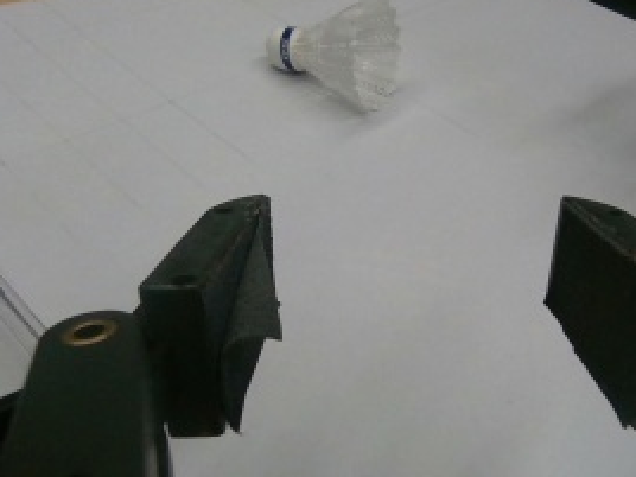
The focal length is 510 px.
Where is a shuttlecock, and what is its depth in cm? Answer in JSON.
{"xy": [342, 48], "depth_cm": 28.0}
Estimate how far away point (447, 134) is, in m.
0.31
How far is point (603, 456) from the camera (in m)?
0.19
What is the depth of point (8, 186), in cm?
23.4
